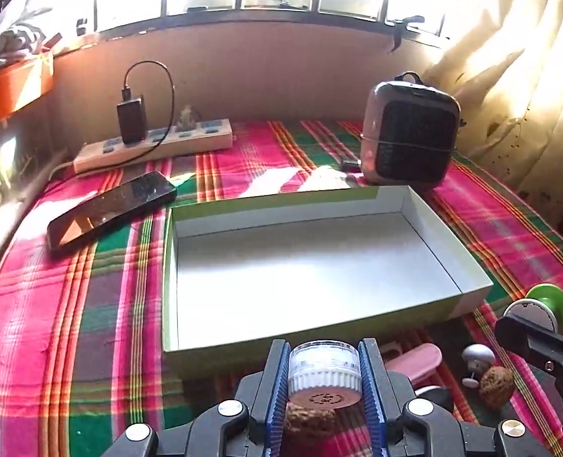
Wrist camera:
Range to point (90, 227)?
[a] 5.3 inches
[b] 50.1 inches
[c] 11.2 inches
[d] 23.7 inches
c
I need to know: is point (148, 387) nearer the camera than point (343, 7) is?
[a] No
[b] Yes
b
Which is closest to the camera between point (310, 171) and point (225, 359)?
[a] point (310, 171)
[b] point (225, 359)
b
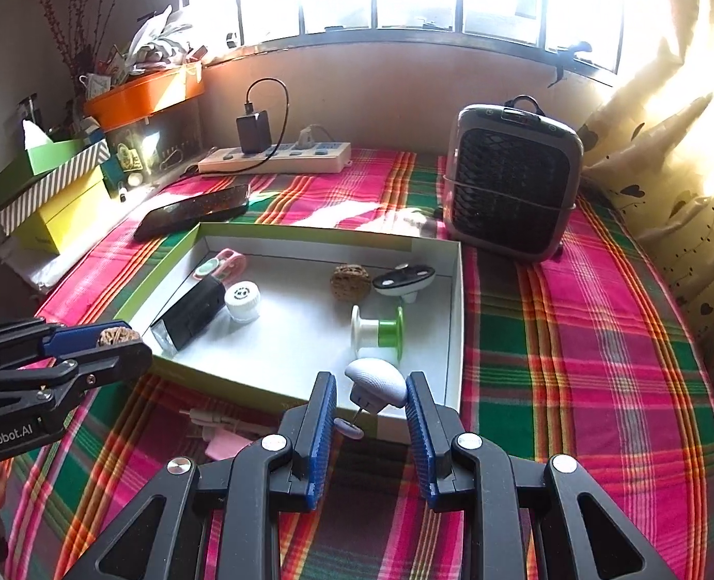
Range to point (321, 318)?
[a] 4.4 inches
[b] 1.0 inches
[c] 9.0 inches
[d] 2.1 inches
c
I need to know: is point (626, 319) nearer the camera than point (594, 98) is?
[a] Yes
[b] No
a
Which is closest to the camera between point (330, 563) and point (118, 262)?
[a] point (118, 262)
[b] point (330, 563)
b
